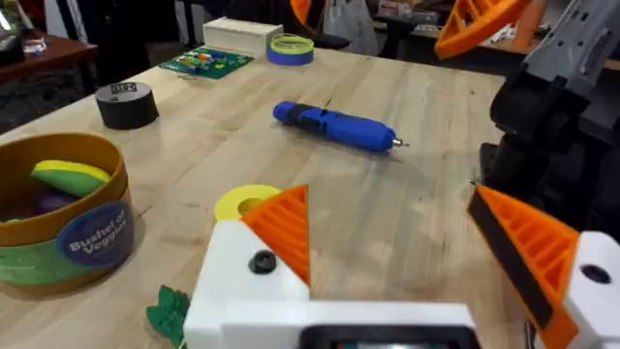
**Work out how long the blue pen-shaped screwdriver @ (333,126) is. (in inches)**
9.0 in.

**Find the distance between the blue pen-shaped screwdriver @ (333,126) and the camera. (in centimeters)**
About 54.3 cm.

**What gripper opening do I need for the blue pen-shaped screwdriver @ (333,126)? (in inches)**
Around 1.8 in across.

